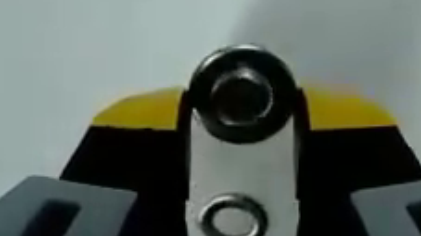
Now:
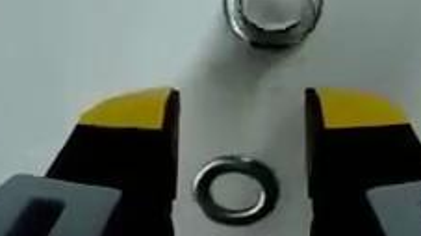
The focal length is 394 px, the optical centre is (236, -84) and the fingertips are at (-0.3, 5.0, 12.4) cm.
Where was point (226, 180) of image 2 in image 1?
[225, 213]
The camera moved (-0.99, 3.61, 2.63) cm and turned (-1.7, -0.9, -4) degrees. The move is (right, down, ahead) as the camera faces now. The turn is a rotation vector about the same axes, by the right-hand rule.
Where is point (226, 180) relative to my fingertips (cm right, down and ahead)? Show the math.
In image 1: (225, 213)
Lens distortion: too large to triangulate
Estimated depth ≈ 14.2 cm
Right of the camera ≈ -0.5 cm
Down from the camera ≈ 11.3 cm
From the fingertips = (right, down, depth) - fingertips = (-0.5, 11.3, 14.2) - (-0.3, 5.0, 12.4) = (-0.2, 6.3, 1.8) cm
Would closing now pinch that exact spot? no
